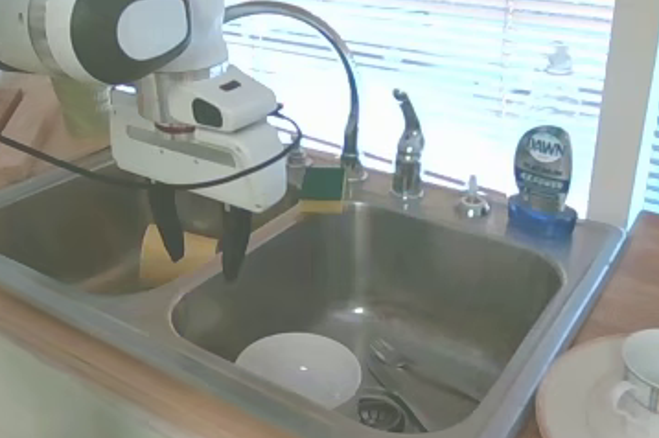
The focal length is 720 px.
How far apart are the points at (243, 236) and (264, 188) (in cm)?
8.3
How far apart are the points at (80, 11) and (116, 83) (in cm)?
6.0
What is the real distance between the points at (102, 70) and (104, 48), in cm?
1.8
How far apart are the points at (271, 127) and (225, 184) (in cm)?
6.7
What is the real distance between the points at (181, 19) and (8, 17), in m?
0.13
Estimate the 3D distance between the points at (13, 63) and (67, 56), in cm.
8.0
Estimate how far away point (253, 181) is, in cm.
62.5
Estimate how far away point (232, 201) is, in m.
0.66
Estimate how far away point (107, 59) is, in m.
0.52
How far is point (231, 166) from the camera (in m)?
0.64
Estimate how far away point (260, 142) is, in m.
0.63
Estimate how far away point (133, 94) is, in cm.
70.5
